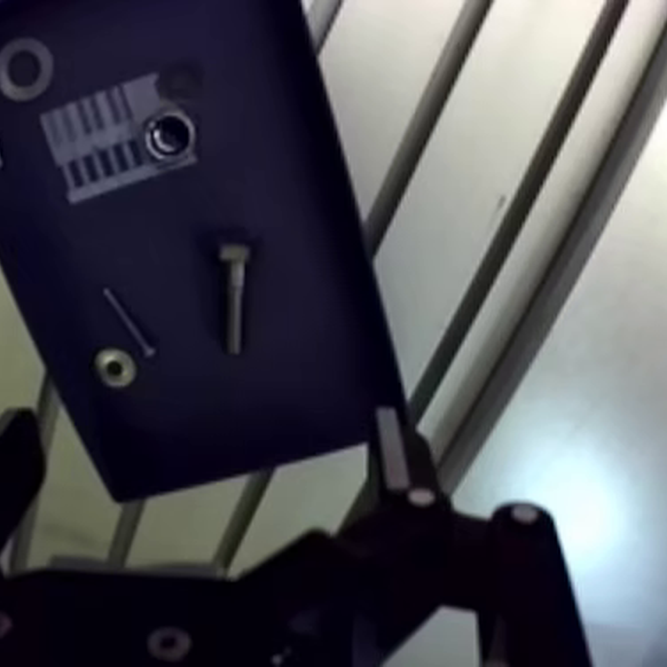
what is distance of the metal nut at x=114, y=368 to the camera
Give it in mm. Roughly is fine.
Depth: 267 mm.
